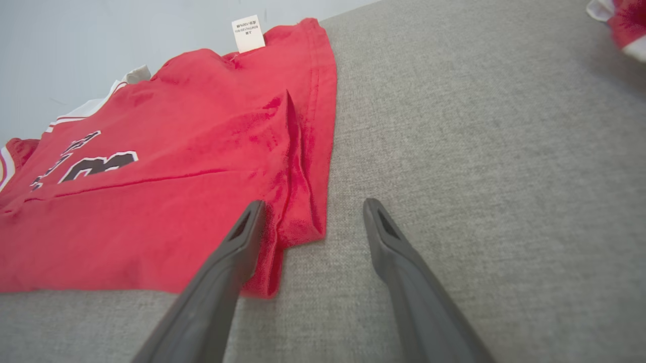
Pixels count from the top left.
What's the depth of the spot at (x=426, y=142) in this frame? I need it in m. 0.11 m
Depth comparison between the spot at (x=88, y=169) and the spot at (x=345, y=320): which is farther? the spot at (x=88, y=169)
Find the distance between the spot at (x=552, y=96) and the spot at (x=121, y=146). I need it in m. 0.28 m
